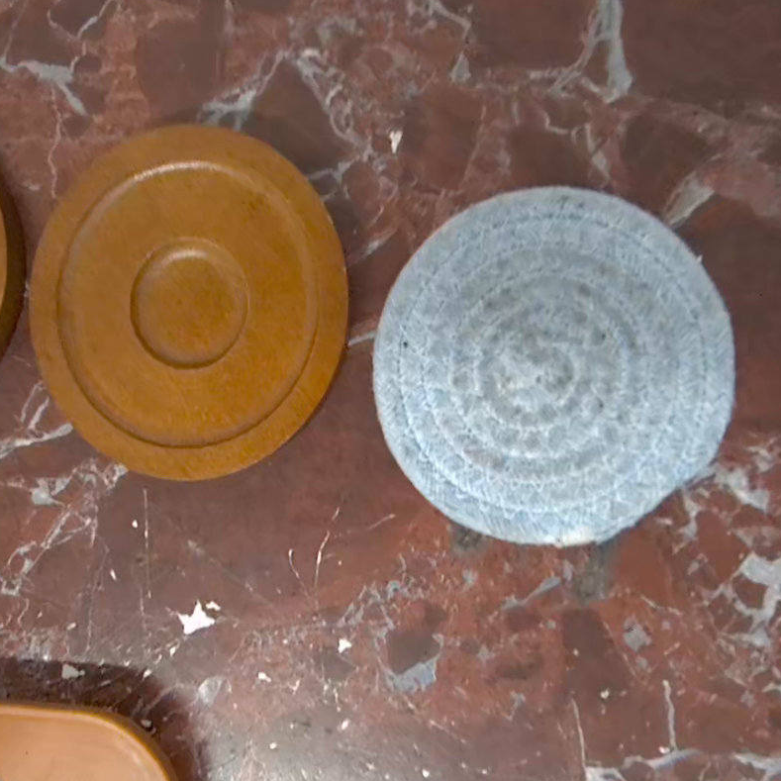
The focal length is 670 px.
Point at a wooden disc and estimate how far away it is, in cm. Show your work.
Position in the image: (189, 258)
Edges: (31, 302), (346, 302)
Size in pixels = 346 - 31 = 315 px
Actual size: about 10.7 cm
Distance from the camera = focal length * actual size / size in pixels = 670 * 10.7 / 315 = 22.8 cm
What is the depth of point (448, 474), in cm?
21.4
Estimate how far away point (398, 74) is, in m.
0.222
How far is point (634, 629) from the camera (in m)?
0.212
